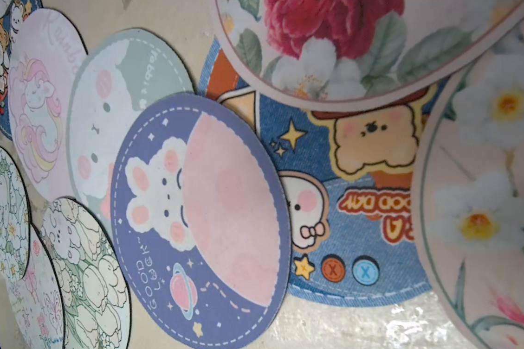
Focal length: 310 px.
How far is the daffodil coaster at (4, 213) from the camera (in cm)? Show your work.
Physical span ≈ 17.7 cm
Edges: (1, 148), (6, 279)
Span in the image = √((6 − 1)² + (279 − 148)²) = 131 px
Distance = focal length × physical span / span in the image = 310 × 17.7 / 131 = 41.9 cm
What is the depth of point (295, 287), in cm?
19.1
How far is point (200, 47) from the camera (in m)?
0.210
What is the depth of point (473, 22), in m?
0.128
